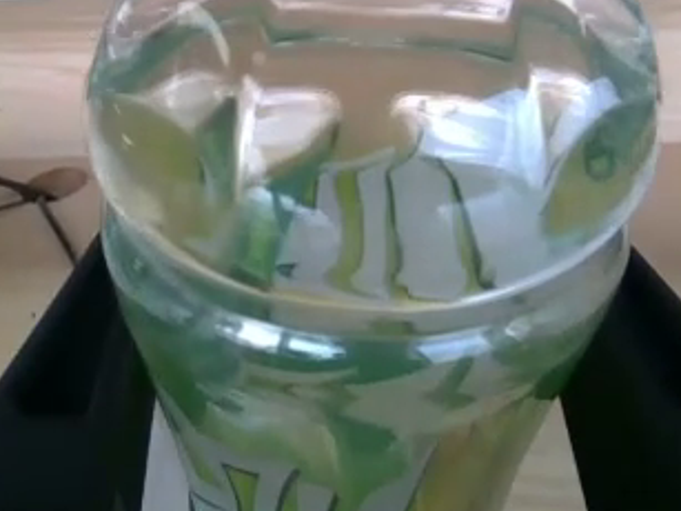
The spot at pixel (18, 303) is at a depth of 41.5 centimetres.
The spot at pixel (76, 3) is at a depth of 46.4 centimetres.
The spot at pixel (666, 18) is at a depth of 44.3 centimetres.
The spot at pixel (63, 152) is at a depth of 53.7 centimetres.
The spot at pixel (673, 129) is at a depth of 48.8 centimetres.
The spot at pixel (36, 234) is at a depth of 46.7 centimetres.
